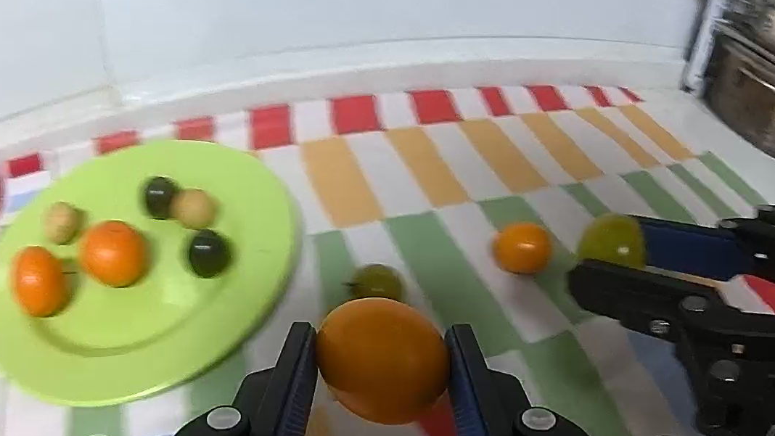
**Question:** is the green fruit at (612, 239) left or right of the orange at (383, 360) in this picture?
**Answer:** Right

**Question:** In this gripper camera view, is the orange at (383, 360) too wide to fit between fingers that open to 1.7 cm? Write 1 for yes and 0 for no.
**Answer:** 1

**Question:** Relative to where the lime green plate at (125, 344) is, is the orange at (383, 360) farther from the lens or closer to it?
**Answer:** Closer

